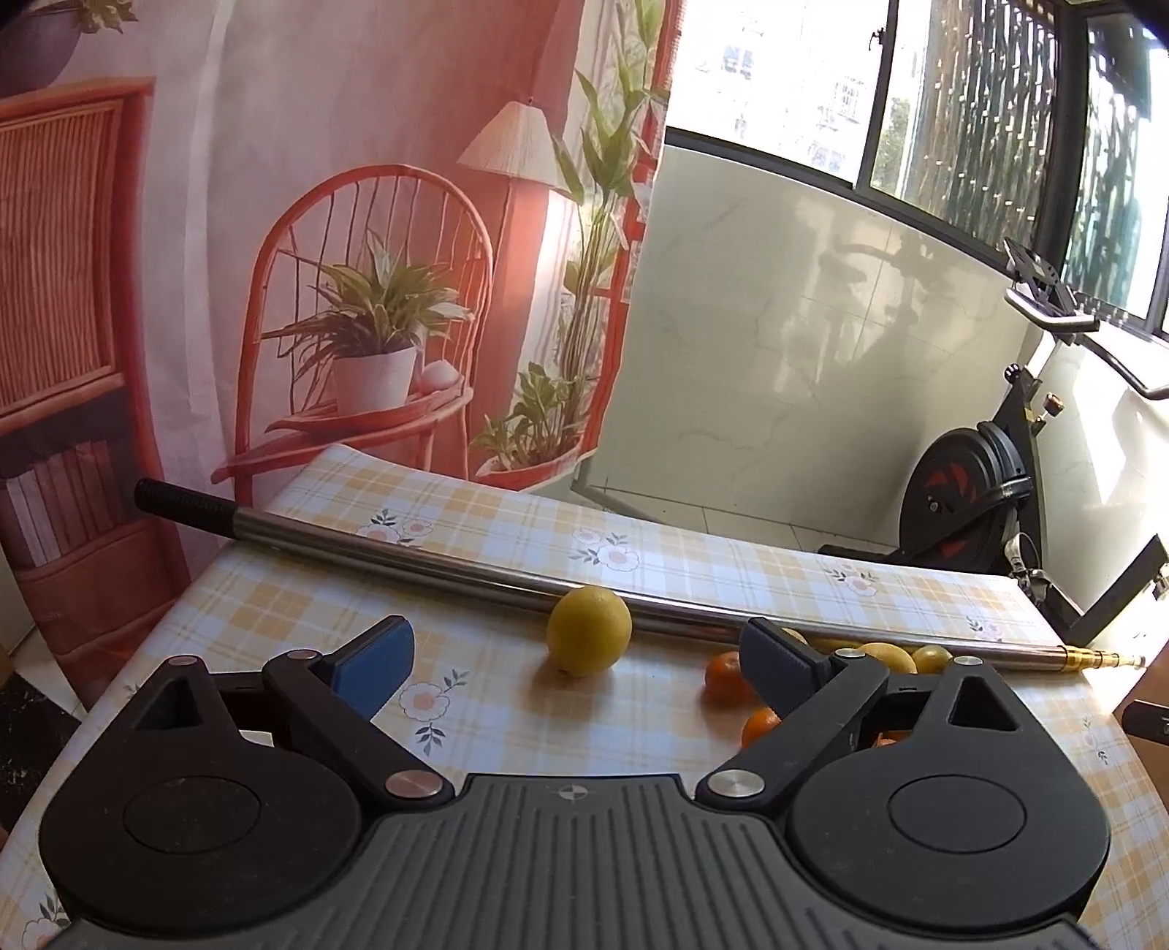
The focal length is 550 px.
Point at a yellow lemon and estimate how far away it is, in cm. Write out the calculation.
Pixel: (590, 625)
Edge pixels: (589, 586), (589, 674)
Apparent size = 674 − 586 = 88 px
Physical size ≈ 5.9 cm
Depth = focal length × physical size ÷ apparent size = 550 × 5.9 ÷ 88 = 36.9 cm
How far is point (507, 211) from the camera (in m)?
0.75
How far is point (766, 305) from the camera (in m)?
1.32
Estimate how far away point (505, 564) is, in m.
0.45
